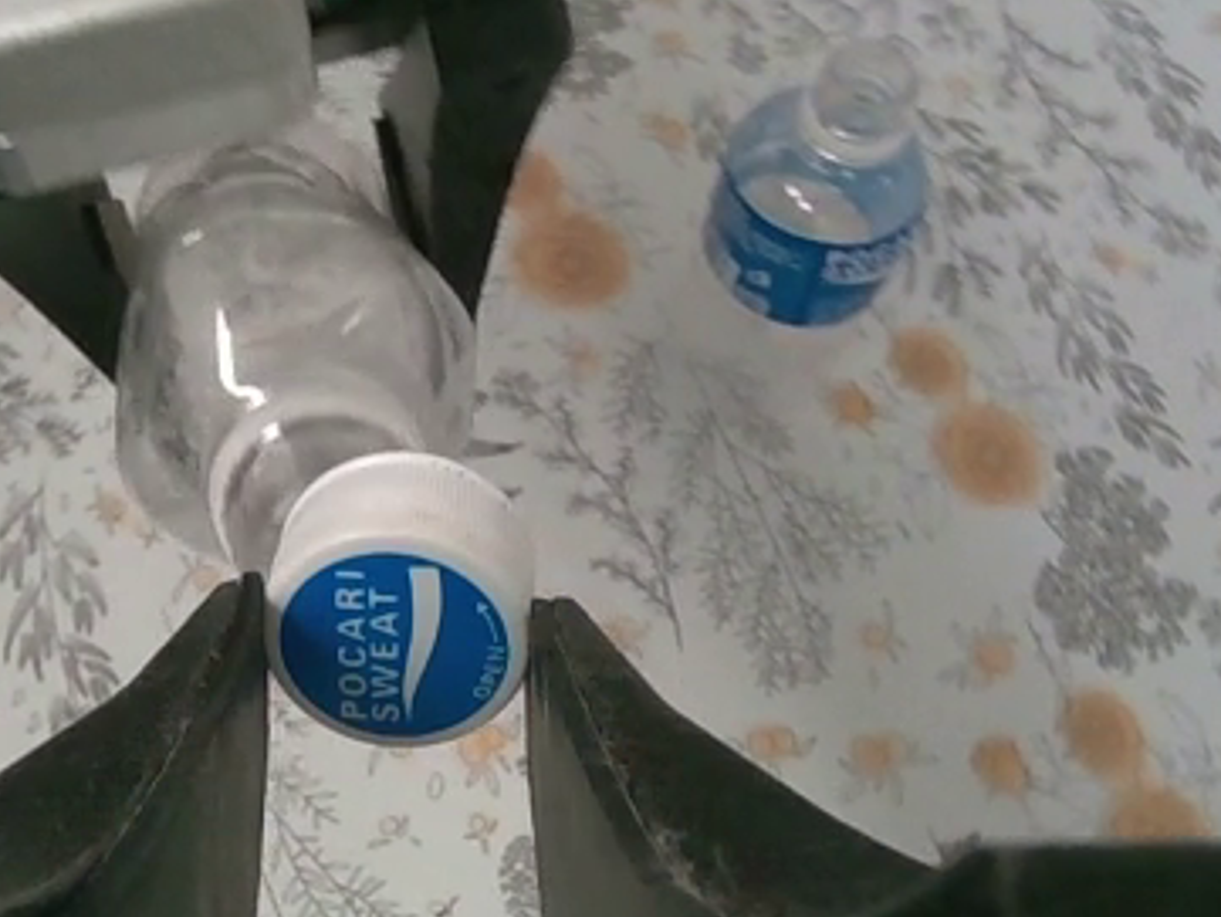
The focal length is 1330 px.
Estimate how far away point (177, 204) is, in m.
0.223
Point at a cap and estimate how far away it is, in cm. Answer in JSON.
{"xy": [404, 620], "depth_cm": 13.8}
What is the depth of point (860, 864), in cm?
7.4
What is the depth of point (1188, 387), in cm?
51.1
